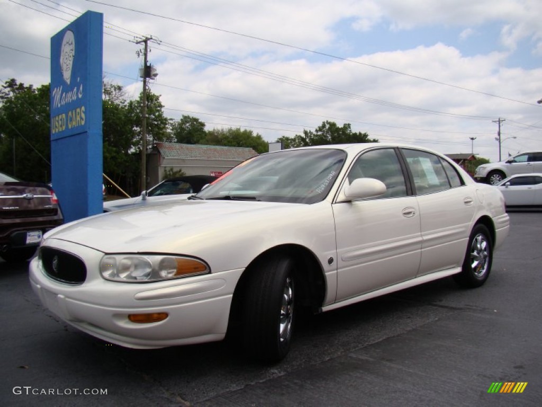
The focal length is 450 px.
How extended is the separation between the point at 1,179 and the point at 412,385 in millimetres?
5946

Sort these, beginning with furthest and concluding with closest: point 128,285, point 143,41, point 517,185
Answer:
point 143,41 > point 517,185 > point 128,285

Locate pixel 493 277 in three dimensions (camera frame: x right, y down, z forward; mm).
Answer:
(2673, 893, 5453)

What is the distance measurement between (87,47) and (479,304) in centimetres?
754

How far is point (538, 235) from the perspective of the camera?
9484 mm

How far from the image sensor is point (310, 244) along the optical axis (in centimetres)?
307

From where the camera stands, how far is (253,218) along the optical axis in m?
2.89

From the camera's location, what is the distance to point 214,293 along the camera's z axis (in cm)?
258

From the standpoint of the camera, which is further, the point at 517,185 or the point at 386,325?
the point at 517,185

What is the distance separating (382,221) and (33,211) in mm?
4590

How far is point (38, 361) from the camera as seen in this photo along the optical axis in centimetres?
304

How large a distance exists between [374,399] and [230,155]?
47.8 m

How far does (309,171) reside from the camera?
146 inches

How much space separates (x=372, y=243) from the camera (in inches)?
138

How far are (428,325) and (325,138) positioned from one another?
57431mm

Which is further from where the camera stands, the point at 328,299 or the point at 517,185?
the point at 517,185

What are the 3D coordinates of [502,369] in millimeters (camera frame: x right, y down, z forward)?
(1471, 1054, 2885)

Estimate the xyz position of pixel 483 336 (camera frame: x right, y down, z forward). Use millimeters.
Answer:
(1625, 1018, 3473)

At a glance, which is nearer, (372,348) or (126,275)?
(126,275)

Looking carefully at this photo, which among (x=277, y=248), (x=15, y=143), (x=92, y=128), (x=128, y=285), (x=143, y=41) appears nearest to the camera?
(x=128, y=285)

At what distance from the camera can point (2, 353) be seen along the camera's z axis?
319 cm

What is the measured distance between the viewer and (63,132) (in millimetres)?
9047

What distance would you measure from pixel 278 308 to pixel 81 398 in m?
1.20
